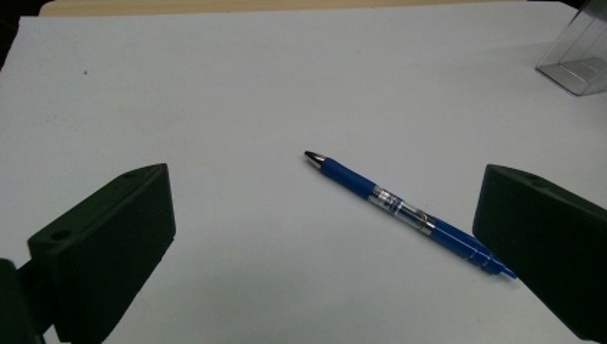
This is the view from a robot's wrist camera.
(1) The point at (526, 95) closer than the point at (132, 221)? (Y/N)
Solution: N.
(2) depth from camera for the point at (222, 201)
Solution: Around 7.7 inches.
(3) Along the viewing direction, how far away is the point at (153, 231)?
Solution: Around 3.1 inches.
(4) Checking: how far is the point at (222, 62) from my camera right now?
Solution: Around 11.6 inches.
